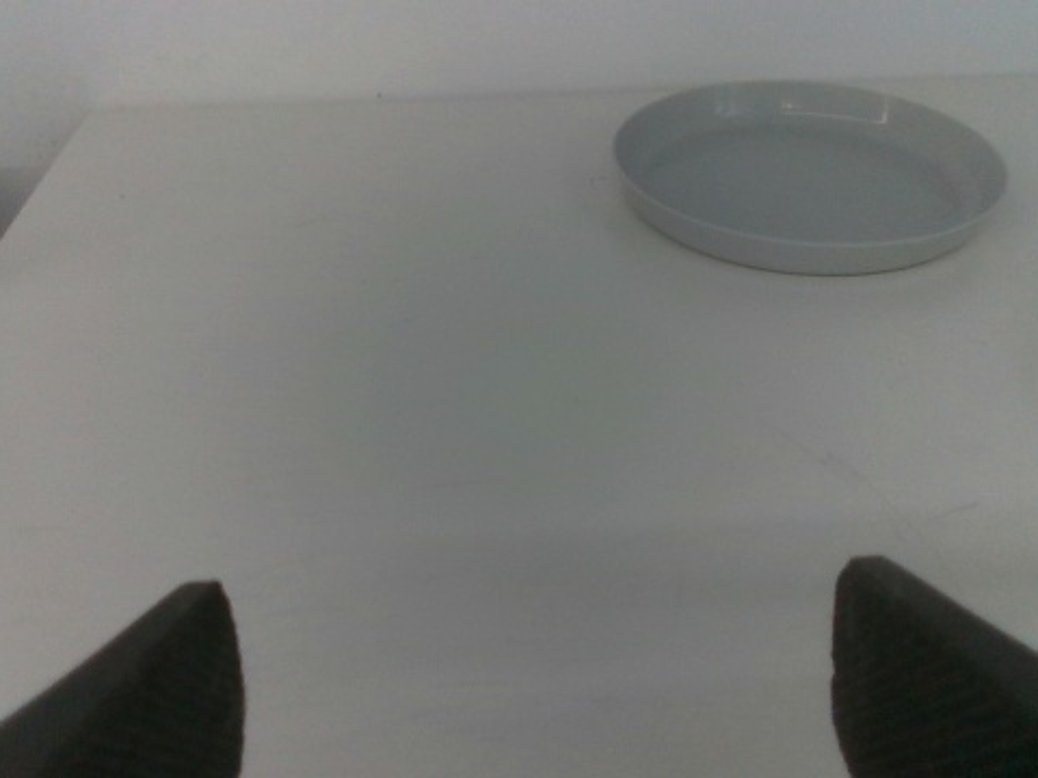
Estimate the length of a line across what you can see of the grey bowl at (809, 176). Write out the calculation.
True size ≈ 17.9 cm
Edge pixels: (616, 163), (1004, 193)
Size in pixels = √((1004 - 616)² + (193 - 163)²) = 389 px
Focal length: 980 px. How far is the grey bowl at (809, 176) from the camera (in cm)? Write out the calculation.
Distance from the camera = focal length × true size / size in pixels = 980 × 17.9 / 389 = 45.1 cm
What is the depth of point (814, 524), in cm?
30.8
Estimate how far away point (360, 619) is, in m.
0.280
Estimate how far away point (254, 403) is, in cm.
36.0
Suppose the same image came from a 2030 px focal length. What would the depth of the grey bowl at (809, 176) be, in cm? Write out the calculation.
Distance from the camera = focal length × true size / size in pixels = 2030 × 17.9 / 389 = 93.4 cm
